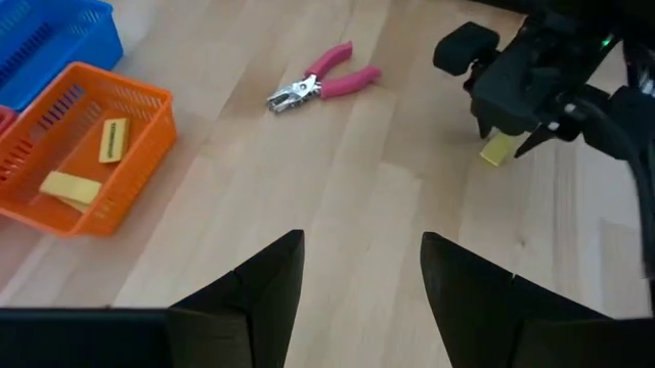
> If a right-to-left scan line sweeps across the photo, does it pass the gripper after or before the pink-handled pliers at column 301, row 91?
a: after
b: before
b
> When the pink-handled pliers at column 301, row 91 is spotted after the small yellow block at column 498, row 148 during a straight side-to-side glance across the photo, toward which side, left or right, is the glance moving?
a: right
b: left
b
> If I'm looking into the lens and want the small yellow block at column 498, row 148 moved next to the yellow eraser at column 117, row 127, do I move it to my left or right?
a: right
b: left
a
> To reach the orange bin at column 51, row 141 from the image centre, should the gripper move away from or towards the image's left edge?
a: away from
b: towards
b
